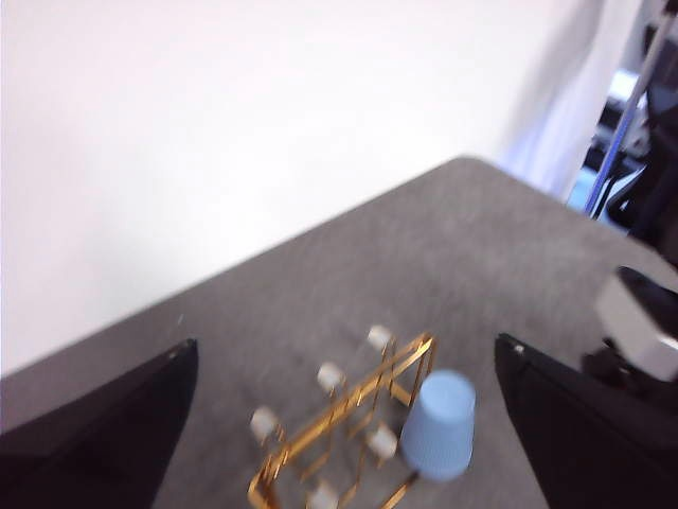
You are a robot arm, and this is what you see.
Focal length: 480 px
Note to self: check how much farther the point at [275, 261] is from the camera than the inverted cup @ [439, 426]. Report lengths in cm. 38
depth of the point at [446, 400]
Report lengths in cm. 50
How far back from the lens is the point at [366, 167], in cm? 95
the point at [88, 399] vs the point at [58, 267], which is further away point at [58, 267]
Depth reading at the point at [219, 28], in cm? 61
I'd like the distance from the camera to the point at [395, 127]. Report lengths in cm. 95
